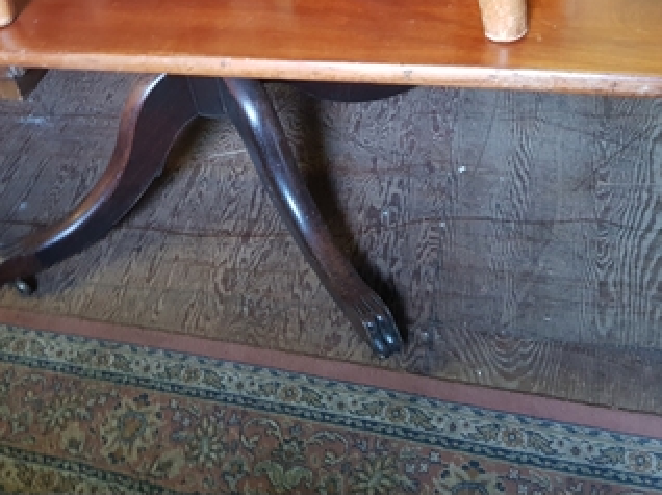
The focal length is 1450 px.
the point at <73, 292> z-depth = 2.05 metres
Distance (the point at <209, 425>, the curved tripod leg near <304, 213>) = 0.30 metres
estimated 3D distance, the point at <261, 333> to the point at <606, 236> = 0.49 metres
